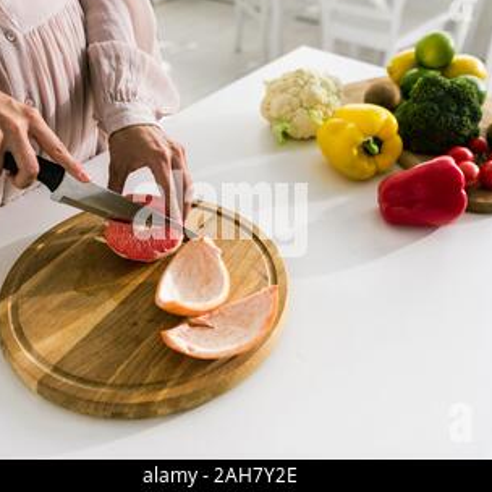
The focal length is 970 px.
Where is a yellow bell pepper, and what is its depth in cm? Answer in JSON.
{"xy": [361, 141], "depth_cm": 120.9}
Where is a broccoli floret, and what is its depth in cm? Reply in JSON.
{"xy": [439, 115], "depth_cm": 122.1}
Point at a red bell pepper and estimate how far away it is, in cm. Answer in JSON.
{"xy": [424, 195], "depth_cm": 113.9}
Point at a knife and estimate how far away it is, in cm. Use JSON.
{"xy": [80, 191], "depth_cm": 103.5}
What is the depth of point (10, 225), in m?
1.145
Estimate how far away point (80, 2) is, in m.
1.203
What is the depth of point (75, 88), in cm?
118.4
